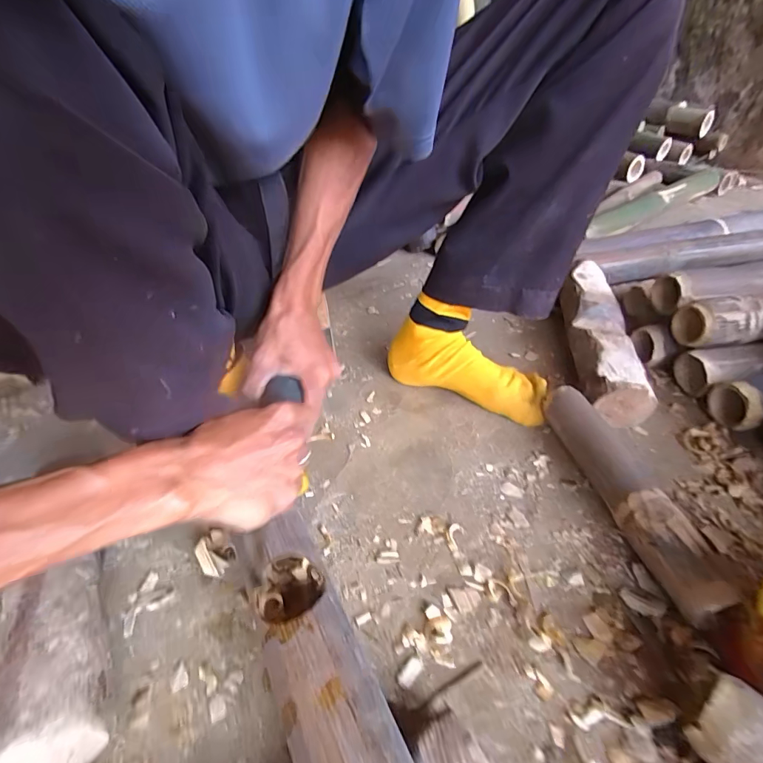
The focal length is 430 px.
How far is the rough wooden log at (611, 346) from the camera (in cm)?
61.1
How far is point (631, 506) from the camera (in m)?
0.403
